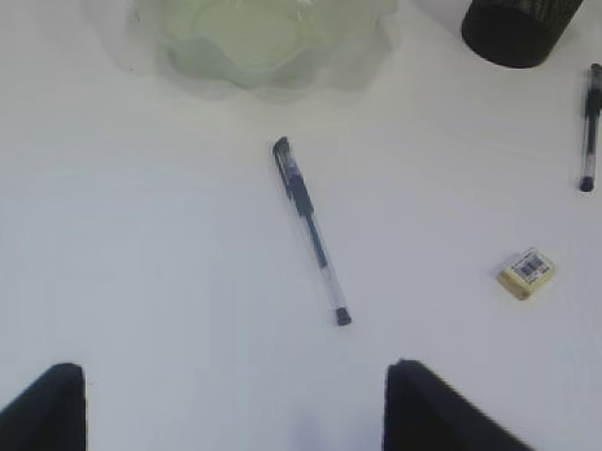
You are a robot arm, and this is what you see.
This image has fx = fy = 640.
(1) 0.0096 m: is the small eraser at (529, 270) wider than that?
Solution: yes
(2) please estimate depth for the small eraser at (529, 270)
Measure in m. No need to be exact. Answer in a sentence.
Solution: The camera sees the small eraser at (529, 270) at a depth of 0.41 m.
